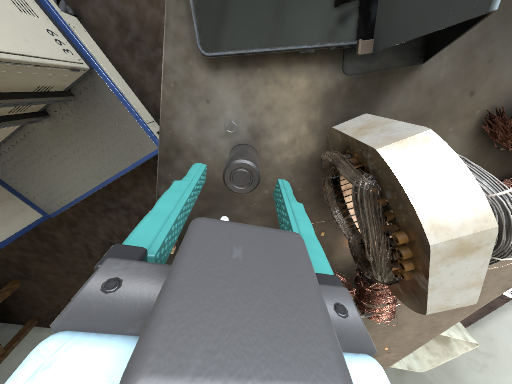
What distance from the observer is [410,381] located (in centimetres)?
160.3

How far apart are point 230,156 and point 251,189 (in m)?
0.040

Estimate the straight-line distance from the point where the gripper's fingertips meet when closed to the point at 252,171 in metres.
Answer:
0.013

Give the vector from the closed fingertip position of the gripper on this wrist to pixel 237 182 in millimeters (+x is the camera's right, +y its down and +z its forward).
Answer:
(-4, 2, 5)

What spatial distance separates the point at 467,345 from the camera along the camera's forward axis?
1076 millimetres

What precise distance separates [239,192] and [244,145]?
0.189 ft

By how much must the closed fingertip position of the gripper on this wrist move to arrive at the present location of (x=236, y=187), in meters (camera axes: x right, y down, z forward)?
(-0.005, 0.007, 0.007)

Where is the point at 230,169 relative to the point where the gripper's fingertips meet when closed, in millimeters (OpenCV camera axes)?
(-10, -9, -2)

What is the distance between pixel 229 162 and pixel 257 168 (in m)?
0.026

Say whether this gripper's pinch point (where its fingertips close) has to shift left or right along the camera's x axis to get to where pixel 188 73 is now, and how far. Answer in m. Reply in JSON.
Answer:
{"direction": "left", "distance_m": 0.051}

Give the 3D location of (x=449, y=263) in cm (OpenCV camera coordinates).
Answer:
(10.0, 3.7, 9.7)

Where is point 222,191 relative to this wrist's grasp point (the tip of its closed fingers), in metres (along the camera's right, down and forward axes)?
(-0.030, 0.010, 0.073)

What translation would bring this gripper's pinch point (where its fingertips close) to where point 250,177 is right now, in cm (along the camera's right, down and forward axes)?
(0.8, -0.3, 0.3)

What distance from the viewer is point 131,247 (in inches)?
2.76

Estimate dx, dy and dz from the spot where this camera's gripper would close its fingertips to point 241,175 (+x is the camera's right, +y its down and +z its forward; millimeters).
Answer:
(0, -4, 1)

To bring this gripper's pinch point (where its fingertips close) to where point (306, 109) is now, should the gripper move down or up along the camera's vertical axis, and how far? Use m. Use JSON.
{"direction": "up", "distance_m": 0.076}

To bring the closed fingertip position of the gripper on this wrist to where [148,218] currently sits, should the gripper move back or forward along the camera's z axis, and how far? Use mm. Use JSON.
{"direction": "back", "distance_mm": 79}

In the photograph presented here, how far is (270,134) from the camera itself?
0.207 metres

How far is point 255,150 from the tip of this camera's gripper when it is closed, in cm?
5.8

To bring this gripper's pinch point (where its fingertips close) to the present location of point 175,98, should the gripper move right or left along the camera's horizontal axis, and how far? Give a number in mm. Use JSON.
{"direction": "left", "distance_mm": 68}
